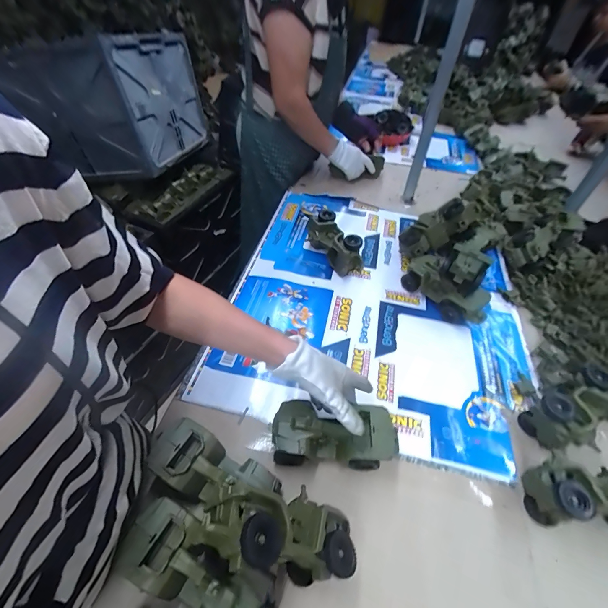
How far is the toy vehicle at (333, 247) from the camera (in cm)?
77.6
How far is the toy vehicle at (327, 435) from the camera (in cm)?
48.1
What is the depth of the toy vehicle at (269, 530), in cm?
36.2
